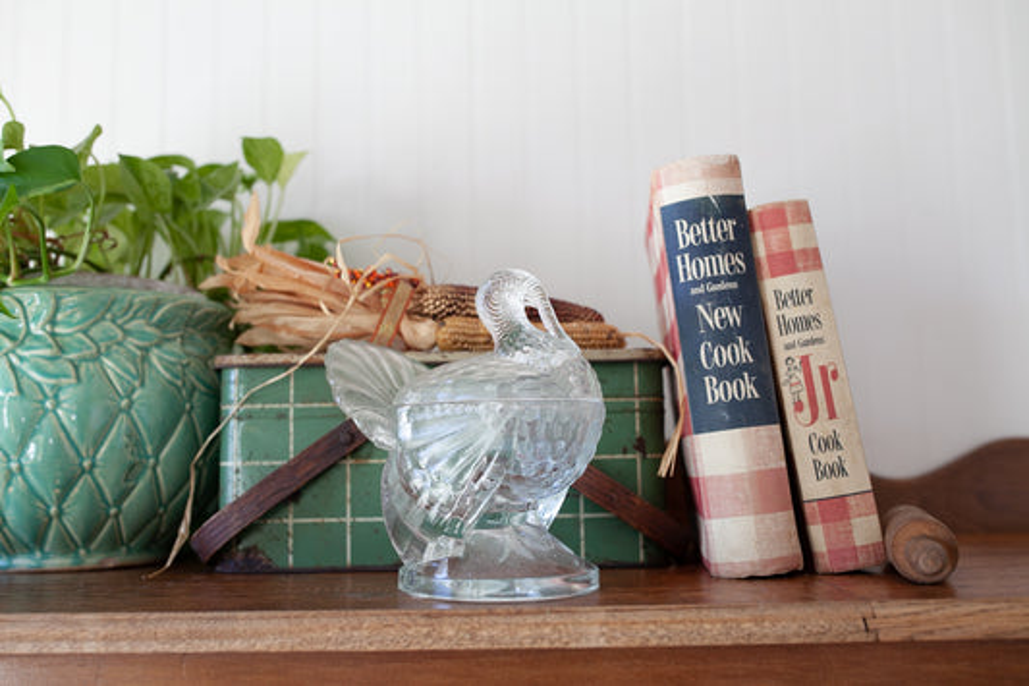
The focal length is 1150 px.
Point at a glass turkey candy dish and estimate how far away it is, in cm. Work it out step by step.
Location: (479, 451)
Endpoints: (479, 288), (487, 598)
Span in pixels = sqrt((487 - 479)**2 + (598 - 288)**2) = 310 px
Real span ~ 16.7 cm
Depth = focal length * real span / span in pixels = 1150 * 16.7 / 310 = 62.0 cm
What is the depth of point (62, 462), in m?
0.728
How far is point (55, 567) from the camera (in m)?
0.739
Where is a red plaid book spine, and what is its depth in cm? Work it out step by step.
Location: (721, 366)
Endpoints: (686, 161), (755, 574)
Span in pixels = sqrt((755 - 686)**2 + (574 - 161)**2) = 419 px
Real span ~ 24.9 cm
Depth = focal length * real span / span in pixels = 1150 * 24.9 / 419 = 68.3 cm
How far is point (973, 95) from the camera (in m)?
0.939
